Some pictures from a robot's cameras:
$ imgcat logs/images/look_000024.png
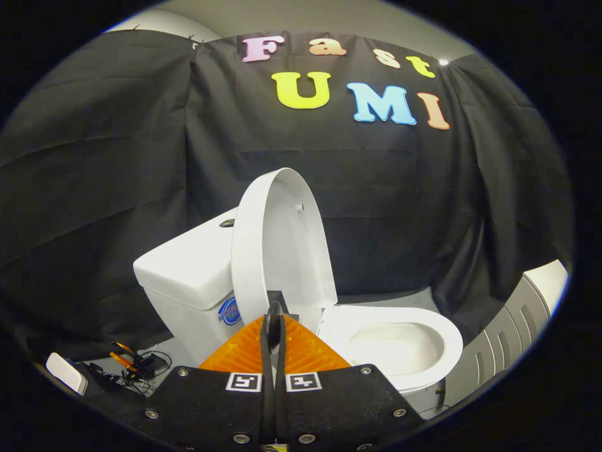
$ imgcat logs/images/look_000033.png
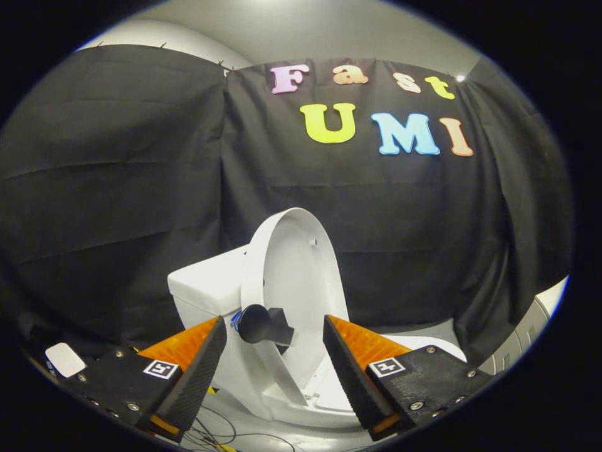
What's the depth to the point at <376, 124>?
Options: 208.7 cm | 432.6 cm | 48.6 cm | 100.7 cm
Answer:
100.7 cm
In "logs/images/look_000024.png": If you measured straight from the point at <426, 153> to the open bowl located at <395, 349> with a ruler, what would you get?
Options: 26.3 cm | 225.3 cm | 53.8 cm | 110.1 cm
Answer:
110.1 cm
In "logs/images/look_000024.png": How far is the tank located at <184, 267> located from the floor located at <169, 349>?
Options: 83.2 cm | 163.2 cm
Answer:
83.2 cm
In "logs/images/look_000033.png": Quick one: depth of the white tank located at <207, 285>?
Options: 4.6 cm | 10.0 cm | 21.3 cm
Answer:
21.3 cm
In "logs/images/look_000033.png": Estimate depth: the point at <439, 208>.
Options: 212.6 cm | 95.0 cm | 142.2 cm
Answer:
95.0 cm
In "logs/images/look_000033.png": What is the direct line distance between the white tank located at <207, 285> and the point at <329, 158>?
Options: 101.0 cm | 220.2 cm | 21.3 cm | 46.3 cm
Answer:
101.0 cm
